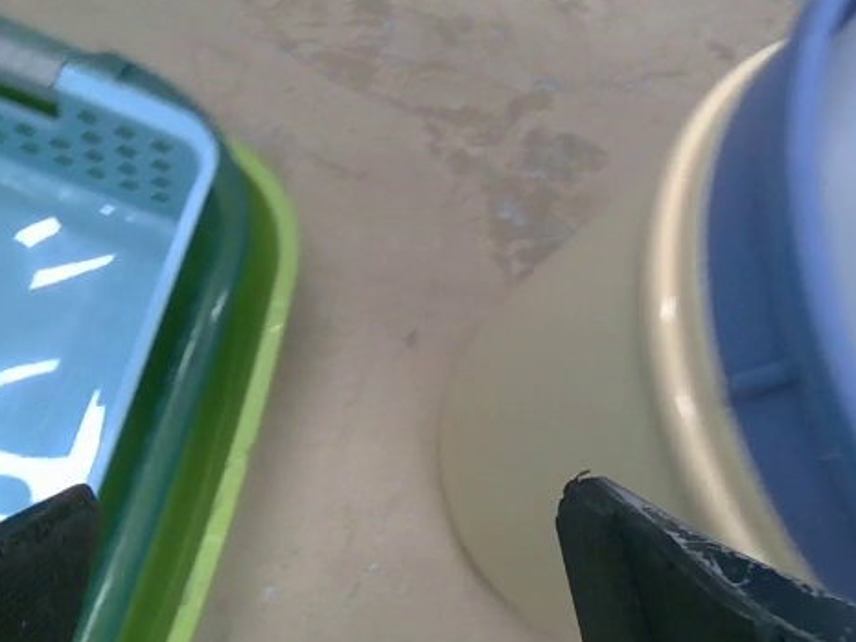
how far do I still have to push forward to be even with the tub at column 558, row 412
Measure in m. 0.097 m.
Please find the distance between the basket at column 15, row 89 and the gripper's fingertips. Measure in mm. 246 mm.
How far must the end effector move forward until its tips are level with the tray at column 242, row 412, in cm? 12.9 cm.
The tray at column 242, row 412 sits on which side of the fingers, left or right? Left.
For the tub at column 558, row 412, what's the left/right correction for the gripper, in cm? 7.1 cm right.
